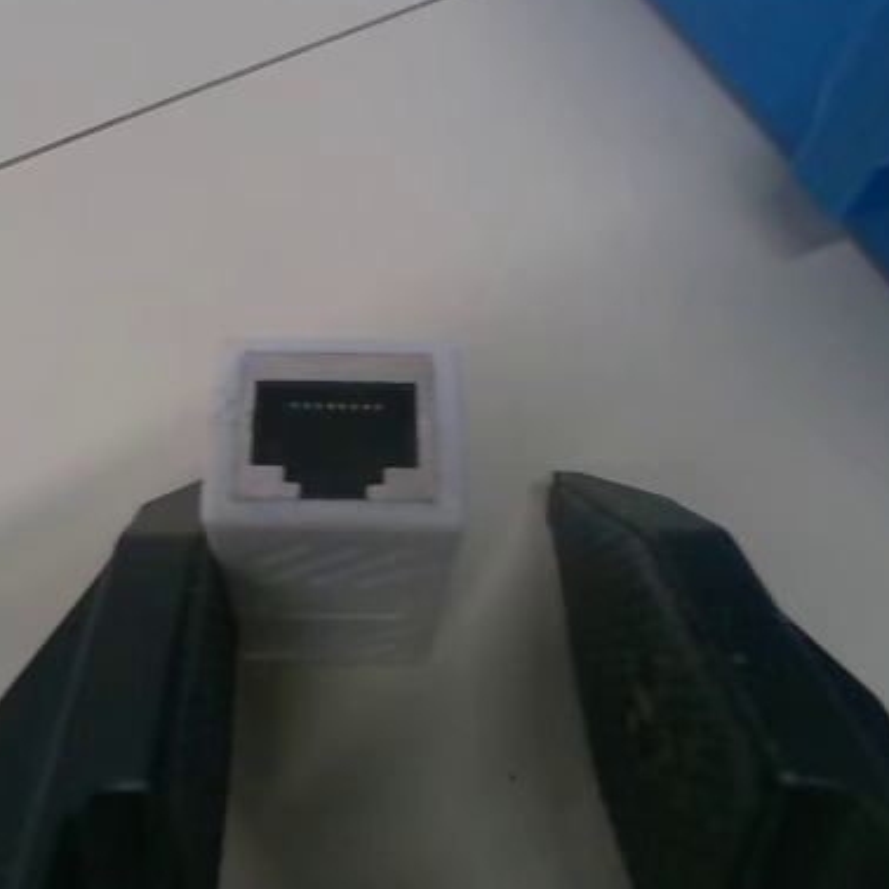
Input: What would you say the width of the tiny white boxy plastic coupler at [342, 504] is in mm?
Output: 21mm
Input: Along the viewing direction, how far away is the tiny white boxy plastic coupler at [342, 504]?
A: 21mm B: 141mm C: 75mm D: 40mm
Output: C: 75mm
